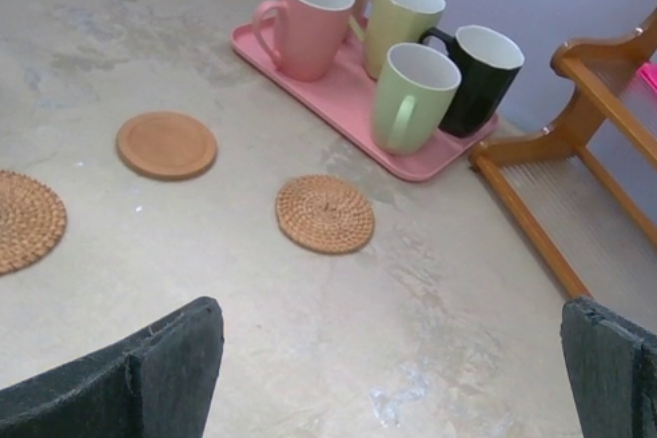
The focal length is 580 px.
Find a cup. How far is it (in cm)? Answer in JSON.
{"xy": [421, 79], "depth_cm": 62.6}
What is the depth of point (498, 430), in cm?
47.5
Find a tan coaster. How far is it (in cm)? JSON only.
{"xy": [164, 144], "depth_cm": 55.2}
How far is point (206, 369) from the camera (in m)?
0.136
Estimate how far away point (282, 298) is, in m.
0.490
